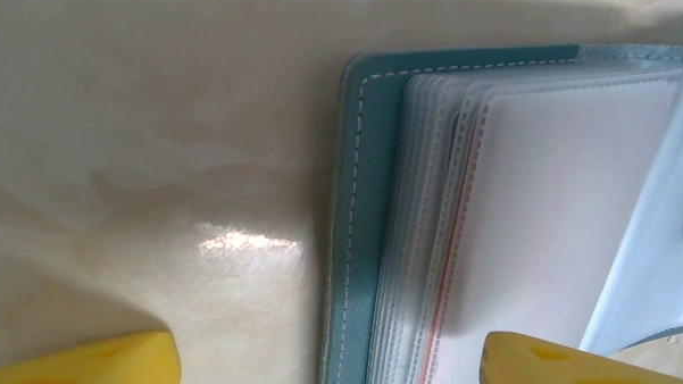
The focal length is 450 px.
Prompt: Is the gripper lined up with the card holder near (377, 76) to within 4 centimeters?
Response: No

